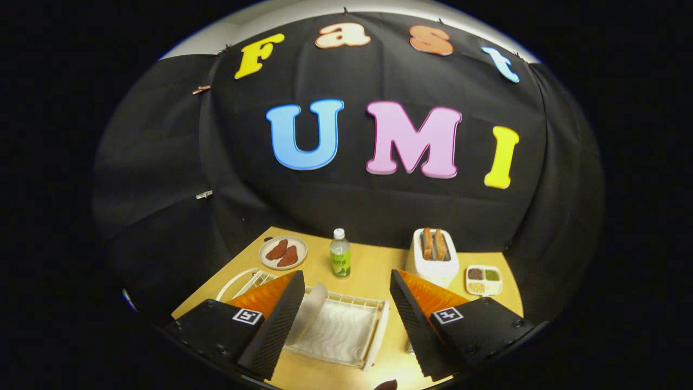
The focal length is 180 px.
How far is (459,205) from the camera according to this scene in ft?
2.054

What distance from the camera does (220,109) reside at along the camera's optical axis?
59.8cm

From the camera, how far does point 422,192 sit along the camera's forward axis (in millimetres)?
634

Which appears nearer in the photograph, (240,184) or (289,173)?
(289,173)

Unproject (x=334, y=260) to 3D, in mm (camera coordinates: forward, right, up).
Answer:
(484, -47, -192)

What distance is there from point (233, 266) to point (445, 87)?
1099 mm

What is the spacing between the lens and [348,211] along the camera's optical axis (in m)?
0.727

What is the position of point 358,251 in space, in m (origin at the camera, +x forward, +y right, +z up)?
(0.657, 0.026, -0.218)

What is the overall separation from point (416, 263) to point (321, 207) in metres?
0.476

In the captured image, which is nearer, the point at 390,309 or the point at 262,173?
the point at 390,309

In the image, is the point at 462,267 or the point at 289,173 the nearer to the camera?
the point at 462,267

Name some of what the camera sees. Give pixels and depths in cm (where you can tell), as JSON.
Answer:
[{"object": "wooden table", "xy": [373, 266], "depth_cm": 57.8}, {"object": "small divided dish", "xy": [483, 279], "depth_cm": 42.2}, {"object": "white wire basket", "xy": [240, 281]}, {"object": "green bottle", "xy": [339, 255], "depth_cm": 46.8}, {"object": "toaster", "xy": [433, 257], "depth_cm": 40.7}, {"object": "plate", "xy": [307, 312]}]

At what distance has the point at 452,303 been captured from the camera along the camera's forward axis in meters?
0.078

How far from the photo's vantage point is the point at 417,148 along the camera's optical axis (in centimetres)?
56.8

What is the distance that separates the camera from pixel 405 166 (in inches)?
23.80

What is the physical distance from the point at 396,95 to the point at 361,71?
165mm

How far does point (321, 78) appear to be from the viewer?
50.3 cm

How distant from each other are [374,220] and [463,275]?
0.438m
